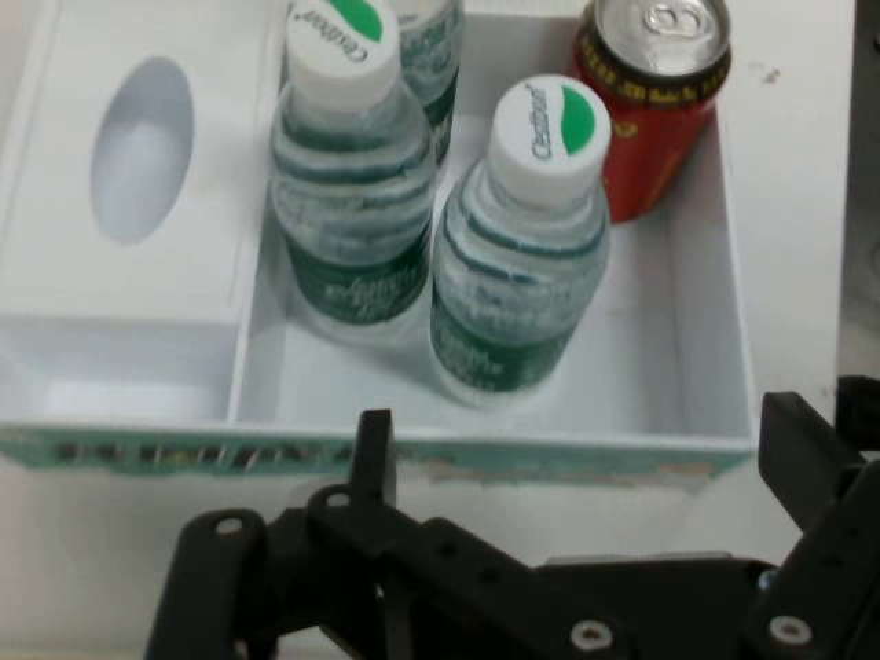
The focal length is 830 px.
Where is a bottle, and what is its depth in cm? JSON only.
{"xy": [520, 248], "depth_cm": 25.1}
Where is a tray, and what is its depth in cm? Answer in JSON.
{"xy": [142, 367], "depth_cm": 35.5}
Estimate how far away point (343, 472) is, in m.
0.36
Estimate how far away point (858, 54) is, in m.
1.15
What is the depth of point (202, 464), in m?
0.35
